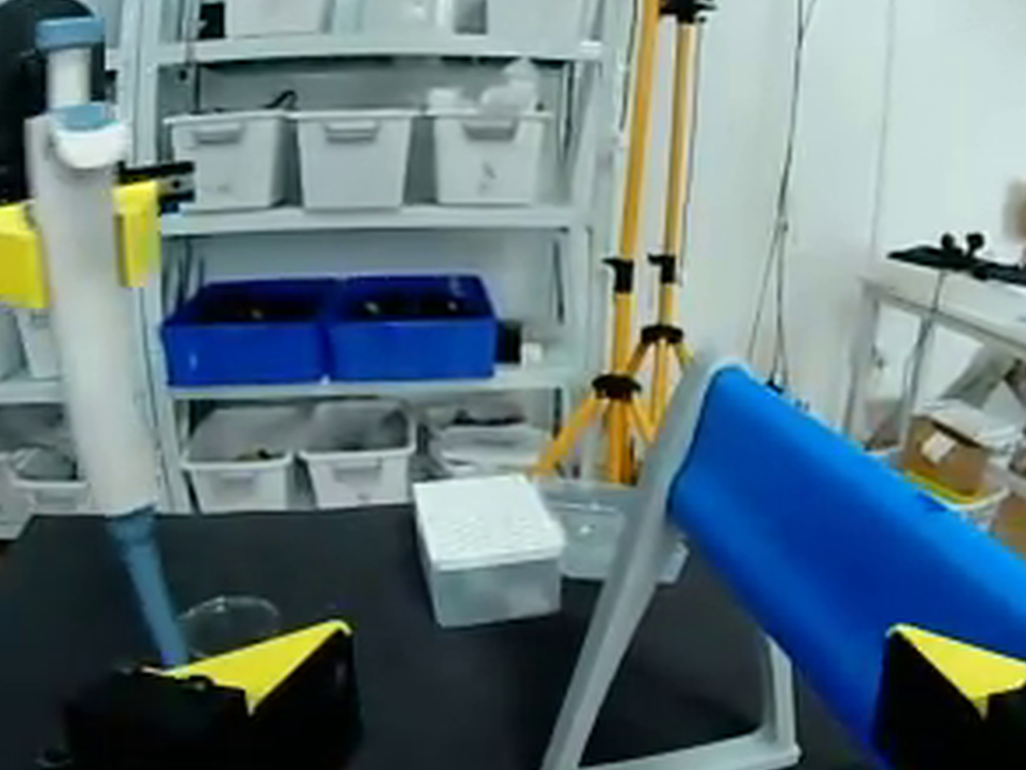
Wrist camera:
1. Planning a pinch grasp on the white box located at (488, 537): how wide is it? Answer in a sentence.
Edge to edge, the white box located at (488, 537) spans 10.7 centimetres.
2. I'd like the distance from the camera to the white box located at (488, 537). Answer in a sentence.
The range from the camera to the white box located at (488, 537) is 55.1 centimetres.
